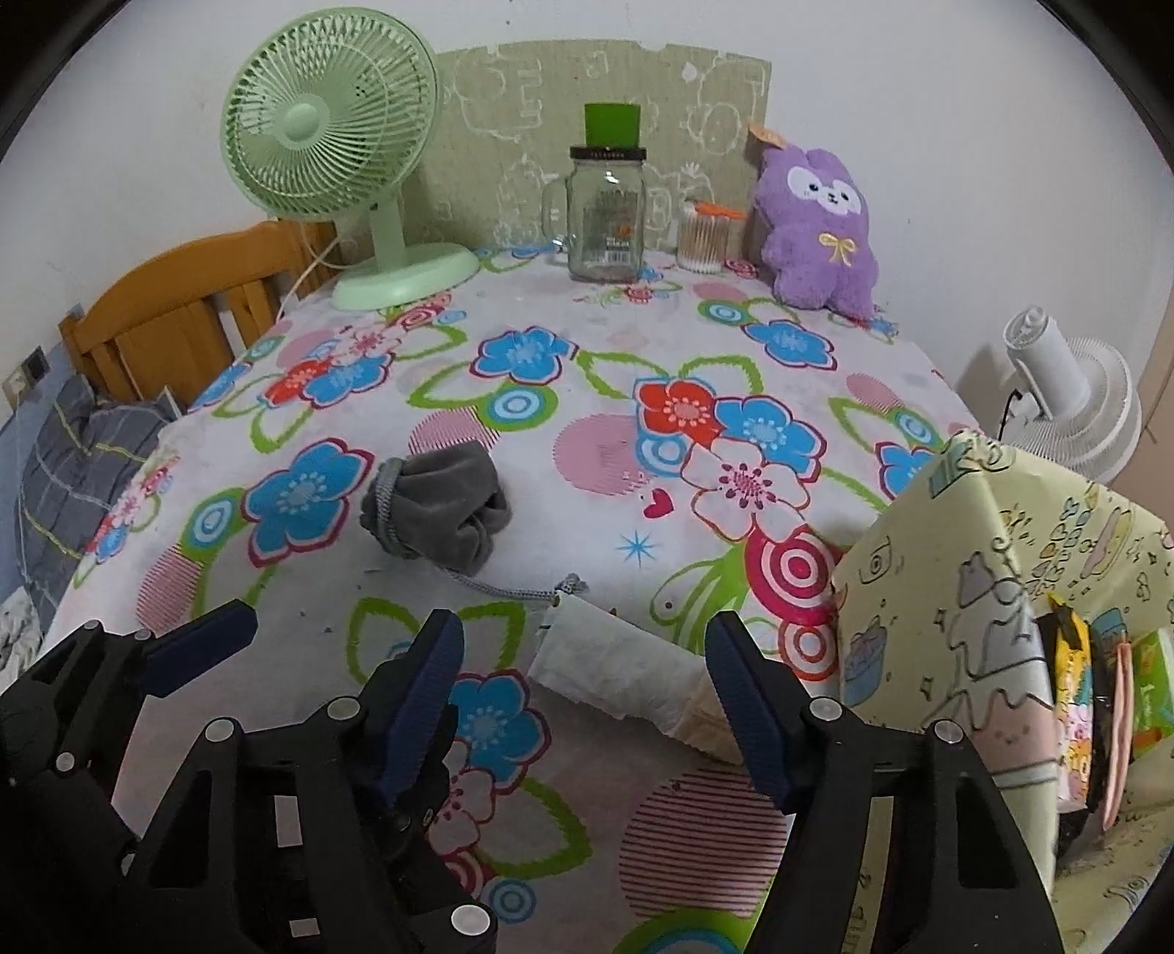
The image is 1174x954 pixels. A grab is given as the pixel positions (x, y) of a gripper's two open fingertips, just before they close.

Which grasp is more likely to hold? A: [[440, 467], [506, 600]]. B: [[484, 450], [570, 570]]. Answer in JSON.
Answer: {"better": "A", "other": "slips"}

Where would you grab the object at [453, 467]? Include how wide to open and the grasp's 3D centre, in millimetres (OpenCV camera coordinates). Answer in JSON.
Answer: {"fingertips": [[351, 554], [525, 490]], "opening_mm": 86, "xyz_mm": [-65, 8, 196]}

